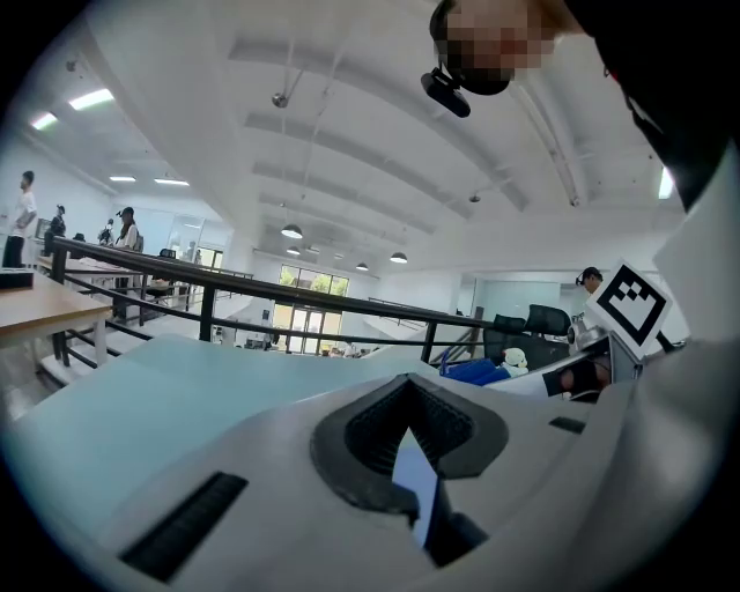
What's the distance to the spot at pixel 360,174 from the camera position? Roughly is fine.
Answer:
about 3.7 metres
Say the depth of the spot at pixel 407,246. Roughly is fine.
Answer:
about 6.6 metres
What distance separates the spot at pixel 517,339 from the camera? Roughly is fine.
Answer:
about 1.3 metres
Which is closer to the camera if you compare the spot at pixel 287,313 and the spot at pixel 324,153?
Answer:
the spot at pixel 324,153
